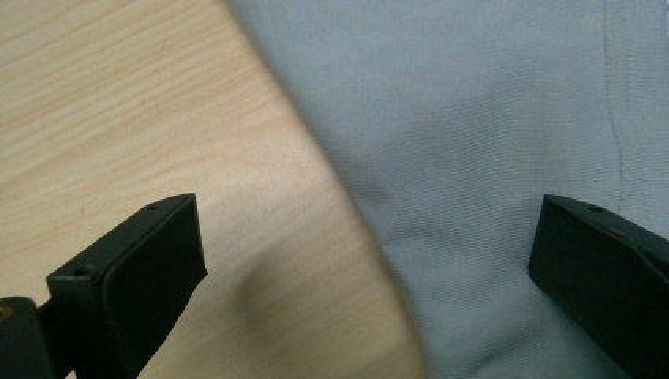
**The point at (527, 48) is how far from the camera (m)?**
0.10 metres

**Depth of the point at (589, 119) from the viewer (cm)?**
10 centimetres

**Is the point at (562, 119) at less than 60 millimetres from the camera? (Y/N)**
N

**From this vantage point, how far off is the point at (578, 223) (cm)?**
7 centimetres

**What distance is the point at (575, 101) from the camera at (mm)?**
98 millimetres

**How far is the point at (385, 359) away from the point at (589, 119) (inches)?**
3 inches

